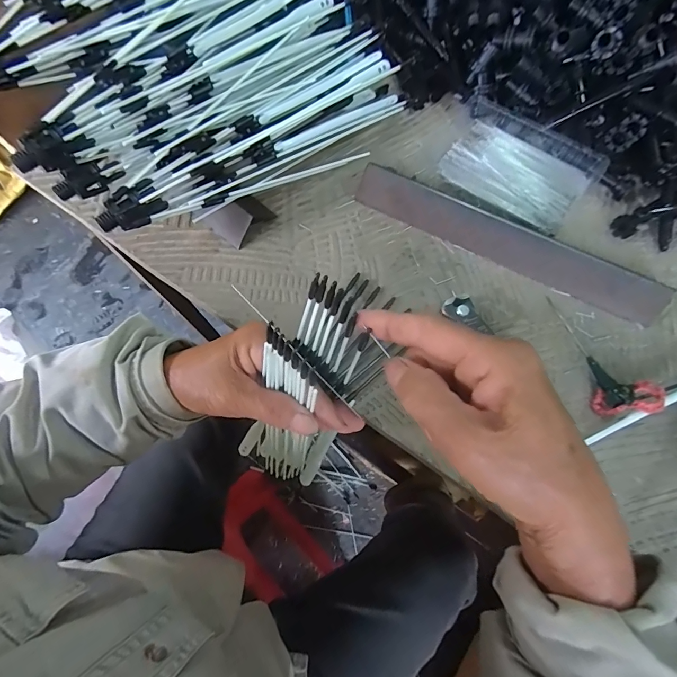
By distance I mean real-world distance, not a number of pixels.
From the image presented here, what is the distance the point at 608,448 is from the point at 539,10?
0.409 metres

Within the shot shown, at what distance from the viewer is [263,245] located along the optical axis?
0.366 m

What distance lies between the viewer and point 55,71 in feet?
1.075

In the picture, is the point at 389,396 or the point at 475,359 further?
the point at 389,396

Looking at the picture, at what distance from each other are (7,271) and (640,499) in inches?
68.02

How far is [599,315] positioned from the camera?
0.344 m

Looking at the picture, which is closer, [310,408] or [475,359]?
[475,359]

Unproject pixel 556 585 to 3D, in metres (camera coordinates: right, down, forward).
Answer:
(0.091, 0.104, 0.165)

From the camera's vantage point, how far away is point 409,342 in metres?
0.191

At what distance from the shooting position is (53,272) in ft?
4.338

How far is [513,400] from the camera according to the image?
0.156 metres

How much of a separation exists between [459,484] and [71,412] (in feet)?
0.905

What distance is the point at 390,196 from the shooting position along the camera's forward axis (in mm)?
370

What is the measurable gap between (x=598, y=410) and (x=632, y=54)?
33.9 cm

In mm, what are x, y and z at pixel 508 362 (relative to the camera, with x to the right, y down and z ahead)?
(69, 10, 160)

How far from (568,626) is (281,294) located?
0.283 meters

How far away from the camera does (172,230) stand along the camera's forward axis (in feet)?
1.210

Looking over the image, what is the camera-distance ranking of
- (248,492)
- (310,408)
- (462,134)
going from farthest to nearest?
(248,492), (462,134), (310,408)

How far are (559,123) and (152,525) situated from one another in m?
0.617

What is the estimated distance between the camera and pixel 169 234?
36.8 centimetres

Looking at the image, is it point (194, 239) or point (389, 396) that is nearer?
point (389, 396)

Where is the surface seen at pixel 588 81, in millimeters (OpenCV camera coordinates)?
(251, -258, 396)

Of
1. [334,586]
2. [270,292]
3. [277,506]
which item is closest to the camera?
[270,292]
